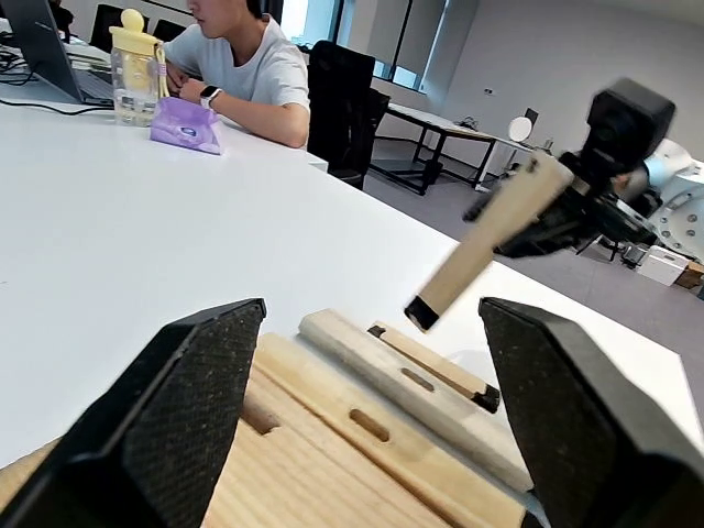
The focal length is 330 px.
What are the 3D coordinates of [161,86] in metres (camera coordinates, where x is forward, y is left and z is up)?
(0.621, 0.372, 0.370)

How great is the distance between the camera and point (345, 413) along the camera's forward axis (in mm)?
217

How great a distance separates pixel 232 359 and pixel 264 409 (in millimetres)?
137

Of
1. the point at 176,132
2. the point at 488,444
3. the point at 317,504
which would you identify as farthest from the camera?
the point at 176,132

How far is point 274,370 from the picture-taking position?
0.752ft

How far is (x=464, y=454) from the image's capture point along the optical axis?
237 mm

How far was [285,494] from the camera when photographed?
0.164 meters

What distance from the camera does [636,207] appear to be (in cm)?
27.1

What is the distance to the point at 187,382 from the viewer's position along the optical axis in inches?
2.41

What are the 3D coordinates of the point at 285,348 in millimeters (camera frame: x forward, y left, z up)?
(250, 56, -48)

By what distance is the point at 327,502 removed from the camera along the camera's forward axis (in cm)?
16.6

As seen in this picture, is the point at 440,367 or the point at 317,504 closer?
the point at 317,504

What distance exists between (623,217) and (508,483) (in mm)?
194

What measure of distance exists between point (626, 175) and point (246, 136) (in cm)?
78.9

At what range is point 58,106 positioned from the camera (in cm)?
59.5

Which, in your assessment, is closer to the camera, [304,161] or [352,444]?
[352,444]

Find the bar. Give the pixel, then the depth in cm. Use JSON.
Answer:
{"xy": [485, 235], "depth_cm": 23.6}

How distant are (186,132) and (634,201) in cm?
66.7
